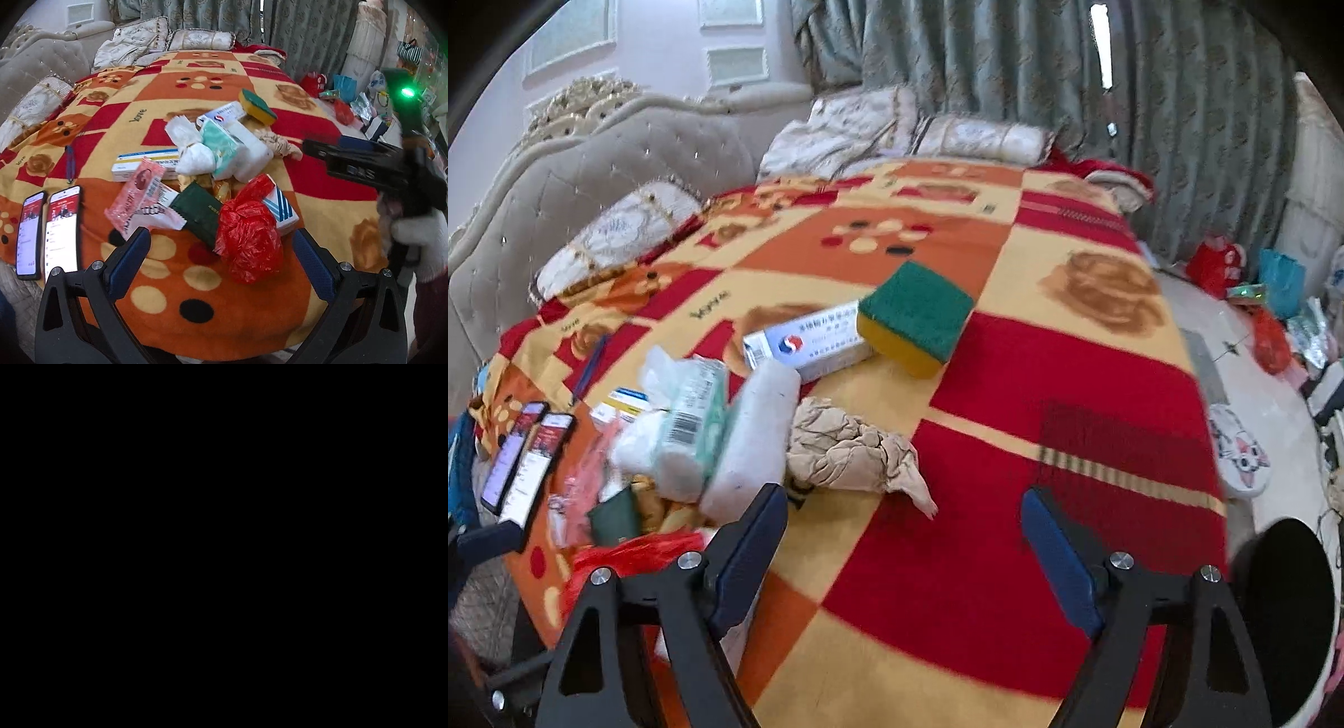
the spot at (639, 322) camera depth (cm): 35.2
depth at the crumpled beige wad at (852, 448) (cm): 16.1
distance from camera to the white box at (806, 342) (cm): 24.5
the spot at (789, 576) distance to camera (cm): 15.2
distance from camera to the green-and-yellow sponge at (912, 324) (cm): 22.0
camera range to the spot at (780, 143) (cm): 134.5
farther item, the spot at (840, 478) vs the spot at (1011, 171): spot at (1011, 171)
depth at the spot at (900, 151) (cm): 142.8
